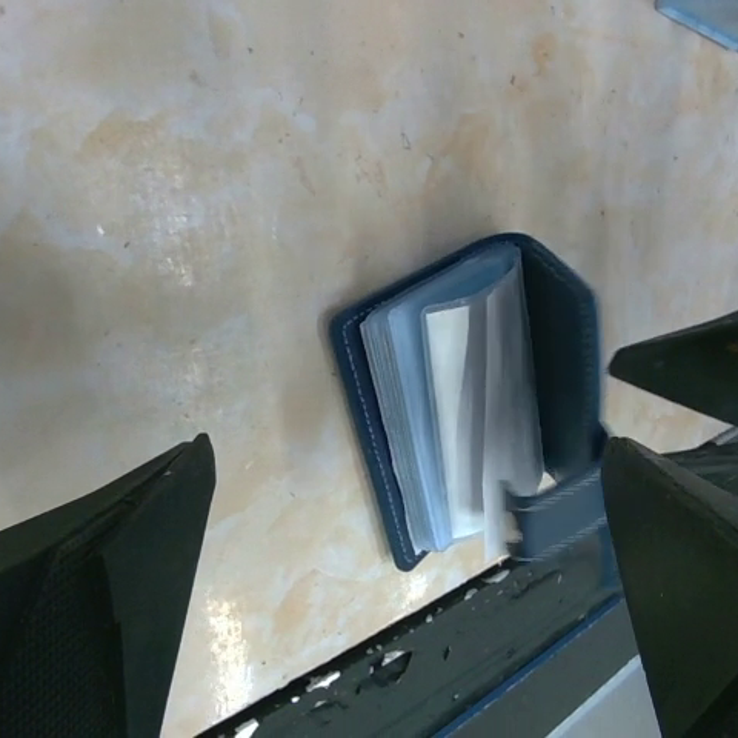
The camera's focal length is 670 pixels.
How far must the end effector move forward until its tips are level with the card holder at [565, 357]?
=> 0.063 m forward.
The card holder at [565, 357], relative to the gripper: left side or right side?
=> For the card holder at [565, 357], it's right.
